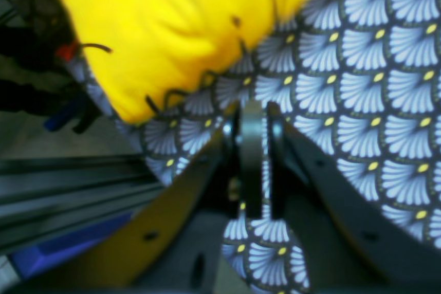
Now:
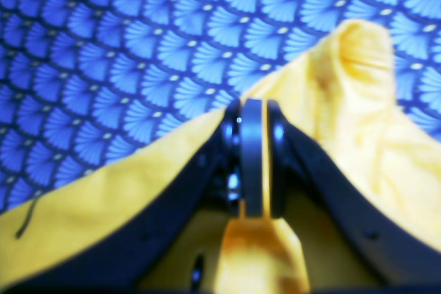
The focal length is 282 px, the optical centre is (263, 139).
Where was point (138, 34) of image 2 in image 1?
out of view
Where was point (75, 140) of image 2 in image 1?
out of view
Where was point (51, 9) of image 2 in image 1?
out of view
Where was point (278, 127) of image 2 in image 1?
on the gripper
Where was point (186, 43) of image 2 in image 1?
out of view
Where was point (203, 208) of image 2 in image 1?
on the gripper
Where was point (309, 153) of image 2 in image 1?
on the gripper
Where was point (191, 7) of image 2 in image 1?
out of view
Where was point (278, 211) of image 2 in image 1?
on the gripper
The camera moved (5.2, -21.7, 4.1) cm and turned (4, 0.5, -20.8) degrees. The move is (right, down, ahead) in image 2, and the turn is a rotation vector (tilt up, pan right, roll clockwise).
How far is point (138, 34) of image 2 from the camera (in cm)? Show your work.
In image 1: out of view, so can't triangulate
Depth: about 20.2 cm
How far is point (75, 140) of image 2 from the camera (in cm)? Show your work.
In image 1: out of view, so can't triangulate
Depth: about 19.7 cm
